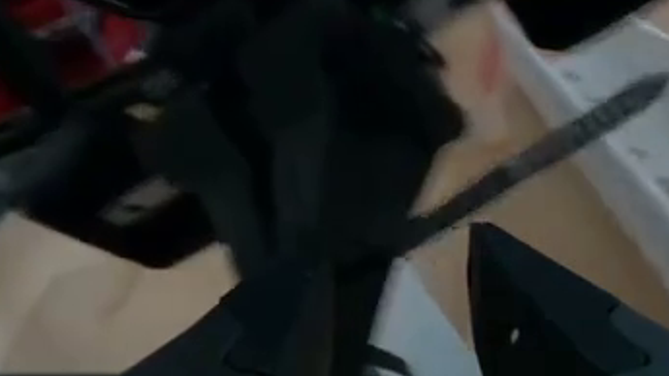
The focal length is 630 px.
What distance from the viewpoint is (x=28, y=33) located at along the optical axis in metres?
0.58

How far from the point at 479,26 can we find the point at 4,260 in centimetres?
39.2

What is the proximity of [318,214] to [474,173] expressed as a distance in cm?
19.4

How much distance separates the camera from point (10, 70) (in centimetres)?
58.0

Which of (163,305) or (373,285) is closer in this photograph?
(373,285)

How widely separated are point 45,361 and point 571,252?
0.28 m

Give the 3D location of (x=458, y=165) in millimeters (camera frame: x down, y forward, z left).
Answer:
(-12, 320, -63)

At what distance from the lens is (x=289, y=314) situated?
0.07 meters

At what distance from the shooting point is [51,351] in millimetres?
359

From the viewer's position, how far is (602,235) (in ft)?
0.81

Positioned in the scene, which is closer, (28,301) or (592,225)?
(592,225)

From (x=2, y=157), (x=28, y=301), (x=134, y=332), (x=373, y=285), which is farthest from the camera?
(x=2, y=157)

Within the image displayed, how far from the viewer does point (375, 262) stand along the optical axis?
0.429 feet

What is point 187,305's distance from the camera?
0.33m

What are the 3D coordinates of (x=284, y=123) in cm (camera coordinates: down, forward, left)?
(-1.5, 14.4, 1.2)

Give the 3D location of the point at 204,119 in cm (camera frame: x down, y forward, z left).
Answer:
(-1.7, 15.5, 3.2)

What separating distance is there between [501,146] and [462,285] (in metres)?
0.09

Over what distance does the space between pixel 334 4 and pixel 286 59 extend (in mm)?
17

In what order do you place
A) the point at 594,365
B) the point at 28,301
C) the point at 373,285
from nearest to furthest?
the point at 594,365 < the point at 373,285 < the point at 28,301

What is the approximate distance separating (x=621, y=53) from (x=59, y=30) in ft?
6.74

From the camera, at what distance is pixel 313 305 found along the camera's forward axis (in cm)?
8.2

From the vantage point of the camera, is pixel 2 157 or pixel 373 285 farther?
pixel 2 157

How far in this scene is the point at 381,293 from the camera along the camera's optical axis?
13.1 centimetres
